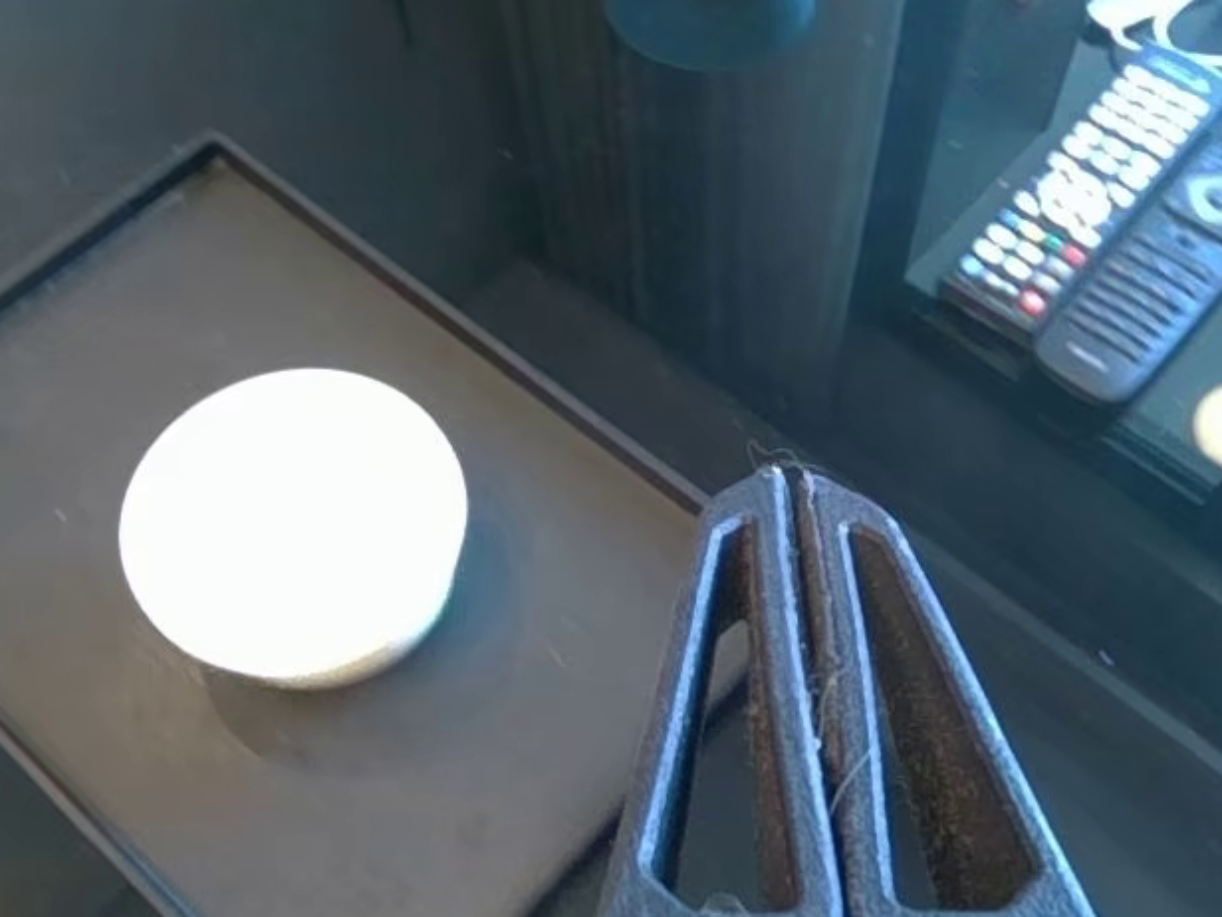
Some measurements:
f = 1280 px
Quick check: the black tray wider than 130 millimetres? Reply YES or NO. YES
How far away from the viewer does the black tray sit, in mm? 456 millimetres
